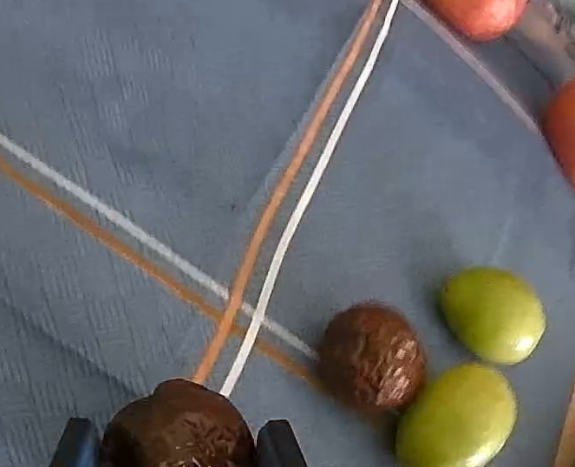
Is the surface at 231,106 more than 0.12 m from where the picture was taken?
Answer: Yes.
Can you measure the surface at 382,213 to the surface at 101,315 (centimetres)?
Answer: 12.2 cm.
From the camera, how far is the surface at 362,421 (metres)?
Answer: 0.181 m.
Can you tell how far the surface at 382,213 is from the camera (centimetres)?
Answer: 21.7 cm.
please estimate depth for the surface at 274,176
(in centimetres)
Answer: 19.5 cm.
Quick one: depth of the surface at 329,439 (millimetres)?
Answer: 171 mm.
